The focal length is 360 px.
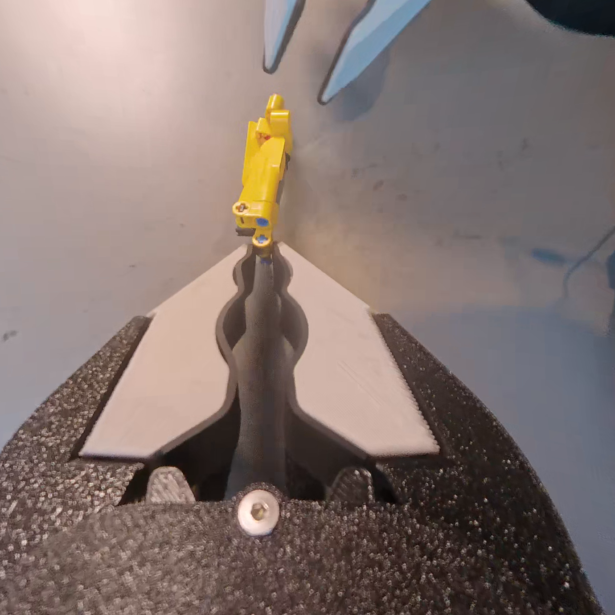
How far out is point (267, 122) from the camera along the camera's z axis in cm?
15.5

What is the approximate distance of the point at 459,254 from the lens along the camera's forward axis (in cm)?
19.0

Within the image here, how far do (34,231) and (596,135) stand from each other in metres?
0.31

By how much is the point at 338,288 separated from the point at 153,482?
0.232ft

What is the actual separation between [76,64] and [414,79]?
0.588 ft

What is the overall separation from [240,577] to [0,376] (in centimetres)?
13.9

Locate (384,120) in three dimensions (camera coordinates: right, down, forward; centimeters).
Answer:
(4.1, -10.2, 19.4)

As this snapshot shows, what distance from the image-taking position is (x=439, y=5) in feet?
0.71

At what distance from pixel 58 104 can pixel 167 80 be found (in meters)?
0.05

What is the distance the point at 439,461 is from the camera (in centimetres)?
6.8

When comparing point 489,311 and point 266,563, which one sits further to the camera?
point 489,311

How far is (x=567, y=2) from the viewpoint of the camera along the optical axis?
0.23 meters

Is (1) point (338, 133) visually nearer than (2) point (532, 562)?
No

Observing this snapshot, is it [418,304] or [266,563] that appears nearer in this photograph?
[266,563]

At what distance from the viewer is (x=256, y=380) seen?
155 millimetres

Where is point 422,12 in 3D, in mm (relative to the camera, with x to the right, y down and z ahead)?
(68, -178, 214)

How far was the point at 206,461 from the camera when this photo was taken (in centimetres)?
7.0

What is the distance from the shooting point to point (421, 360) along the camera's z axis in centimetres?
8.7

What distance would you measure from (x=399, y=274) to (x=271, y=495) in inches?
5.45

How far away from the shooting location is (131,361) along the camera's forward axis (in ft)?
0.26

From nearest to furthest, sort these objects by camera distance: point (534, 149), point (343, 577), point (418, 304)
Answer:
1. point (343, 577)
2. point (418, 304)
3. point (534, 149)

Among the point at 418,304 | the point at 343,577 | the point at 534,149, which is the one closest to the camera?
the point at 343,577

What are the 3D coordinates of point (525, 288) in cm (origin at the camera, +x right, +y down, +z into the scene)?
(10.9, -1.1, 19.6)
